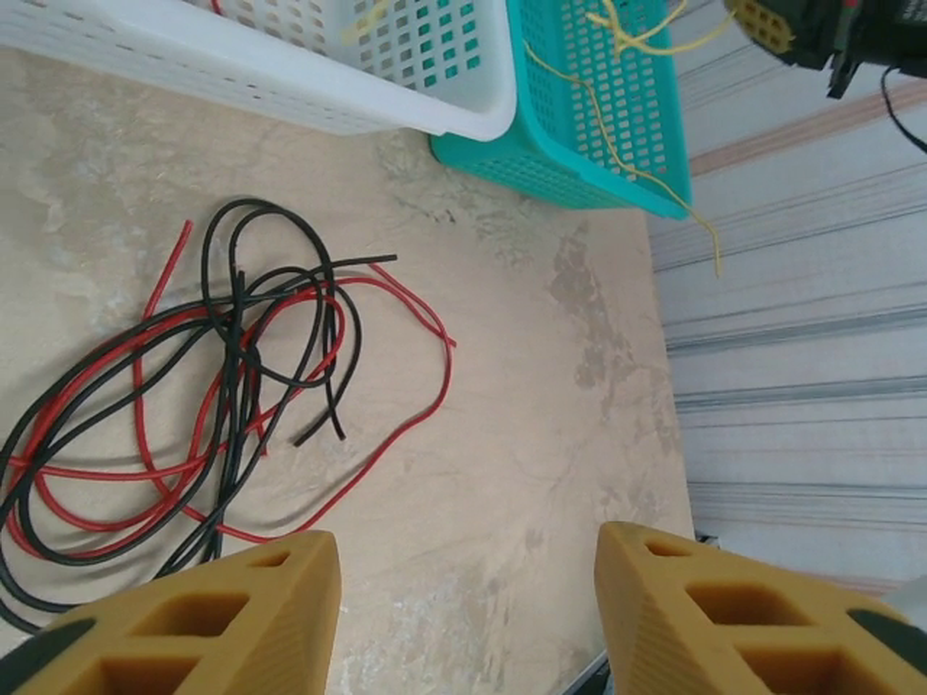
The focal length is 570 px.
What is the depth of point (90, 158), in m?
0.243
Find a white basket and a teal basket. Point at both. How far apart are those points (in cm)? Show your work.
White basket: at (426, 65), depth ≈ 32.4 cm
Teal basket: at (552, 155), depth ≈ 33.1 cm
Difference across the image ≈ 8.9 cm
Depth difference = 33.1 − 32.4 = 0.7 cm
Distance = √(difference across the image² + depth difference²) = √(8.9² + 0.7²) = 8.9 cm
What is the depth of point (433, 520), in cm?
36.5
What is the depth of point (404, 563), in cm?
34.2
